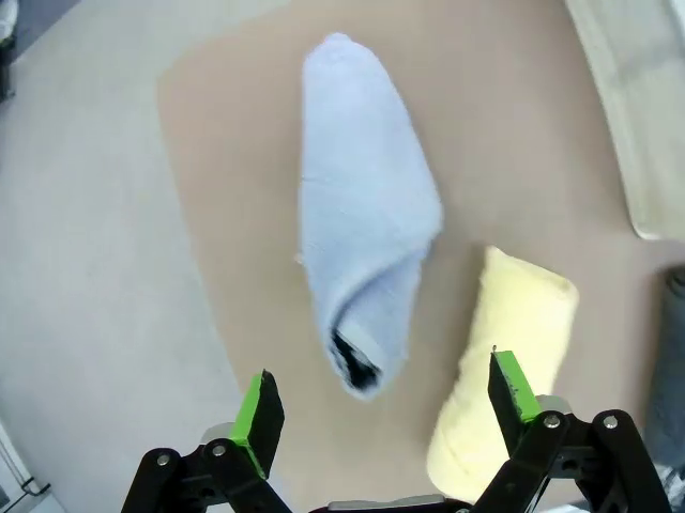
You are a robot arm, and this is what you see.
[request] whats closer to the camera the surface at (85, 251) or the surface at (524, 485)
[reply] surface at (524, 485)
[request] Which has the larger depth value, the surface at (166, 258) or the surface at (448, 153)?
[reply] surface at (166, 258)
[request] Tell me the distance from the viewpoint to the surface at (644, 342). Use metres.
[reply] 0.298
